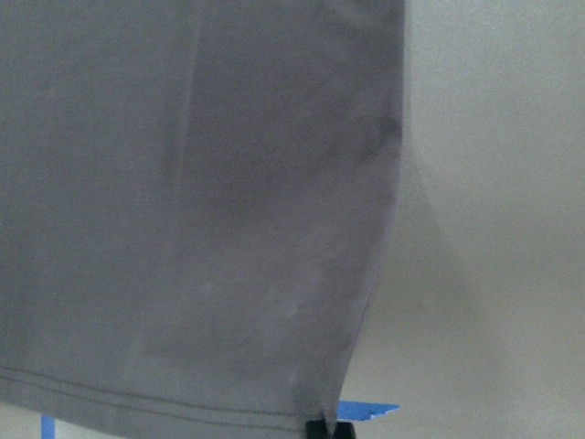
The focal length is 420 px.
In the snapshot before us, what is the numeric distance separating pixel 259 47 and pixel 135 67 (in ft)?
0.256

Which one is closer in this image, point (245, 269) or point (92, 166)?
point (245, 269)

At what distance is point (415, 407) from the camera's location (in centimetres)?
22.3

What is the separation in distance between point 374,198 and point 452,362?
9.5 cm

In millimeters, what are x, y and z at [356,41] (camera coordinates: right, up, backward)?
(35, 97, -231)

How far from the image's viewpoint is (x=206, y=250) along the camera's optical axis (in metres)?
0.243

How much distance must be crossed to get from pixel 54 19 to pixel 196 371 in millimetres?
237

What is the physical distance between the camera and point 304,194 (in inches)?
9.20

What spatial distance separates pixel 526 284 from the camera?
213 millimetres

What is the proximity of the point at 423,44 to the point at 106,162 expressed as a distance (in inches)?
7.72

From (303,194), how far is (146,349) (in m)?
0.127

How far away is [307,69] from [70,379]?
230 millimetres

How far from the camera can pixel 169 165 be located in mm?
250

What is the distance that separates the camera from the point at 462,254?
21.9 cm

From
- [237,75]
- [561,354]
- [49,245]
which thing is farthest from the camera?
[49,245]

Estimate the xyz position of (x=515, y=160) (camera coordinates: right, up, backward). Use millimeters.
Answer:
(113, 29, -215)

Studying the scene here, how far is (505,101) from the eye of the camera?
8.51 inches

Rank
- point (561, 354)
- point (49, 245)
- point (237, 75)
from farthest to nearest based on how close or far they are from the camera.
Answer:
point (49, 245) → point (237, 75) → point (561, 354)

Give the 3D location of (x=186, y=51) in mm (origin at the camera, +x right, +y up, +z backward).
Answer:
(-63, 98, -250)

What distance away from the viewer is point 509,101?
216 millimetres

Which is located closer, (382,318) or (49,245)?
(382,318)

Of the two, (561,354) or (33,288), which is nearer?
(561,354)

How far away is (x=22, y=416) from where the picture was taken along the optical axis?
270 mm
